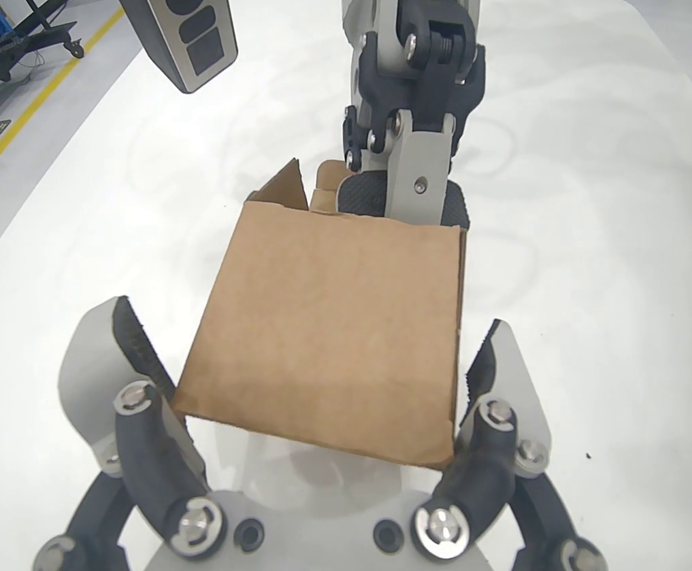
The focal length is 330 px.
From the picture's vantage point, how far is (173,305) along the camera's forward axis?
0.20 m

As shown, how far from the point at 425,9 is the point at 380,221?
70 mm

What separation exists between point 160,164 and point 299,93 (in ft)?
0.47

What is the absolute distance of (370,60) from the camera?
11.8cm

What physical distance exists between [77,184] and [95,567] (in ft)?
0.99

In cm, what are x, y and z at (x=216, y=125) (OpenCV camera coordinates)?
(-11.5, -14.3, 28.8)

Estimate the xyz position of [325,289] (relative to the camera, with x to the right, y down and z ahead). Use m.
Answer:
(-0.007, 0.001, 0.110)

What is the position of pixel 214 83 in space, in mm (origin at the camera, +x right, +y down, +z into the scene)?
(-131, -203, 323)

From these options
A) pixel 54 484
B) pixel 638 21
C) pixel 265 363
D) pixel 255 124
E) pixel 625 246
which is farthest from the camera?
pixel 638 21

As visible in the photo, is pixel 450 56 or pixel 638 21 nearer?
pixel 450 56

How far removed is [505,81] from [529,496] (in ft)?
1.15

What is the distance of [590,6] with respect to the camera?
39.4 cm

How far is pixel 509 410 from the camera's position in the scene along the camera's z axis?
86 mm

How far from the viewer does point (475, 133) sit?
0.897 feet

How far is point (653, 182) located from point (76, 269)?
42.2 cm

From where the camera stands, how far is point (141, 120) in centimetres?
29.7

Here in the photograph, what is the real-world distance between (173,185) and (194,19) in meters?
0.15

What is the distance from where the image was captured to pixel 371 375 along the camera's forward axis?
0.10 m

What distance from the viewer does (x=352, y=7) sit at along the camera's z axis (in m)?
0.14

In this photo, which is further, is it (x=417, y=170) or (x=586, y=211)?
(x=586, y=211)

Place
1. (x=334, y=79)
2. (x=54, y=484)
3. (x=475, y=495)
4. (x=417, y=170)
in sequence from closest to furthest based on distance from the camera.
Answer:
(x=475, y=495) < (x=417, y=170) < (x=54, y=484) < (x=334, y=79)

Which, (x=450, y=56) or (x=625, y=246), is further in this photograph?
(x=625, y=246)

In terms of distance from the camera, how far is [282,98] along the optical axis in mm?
304
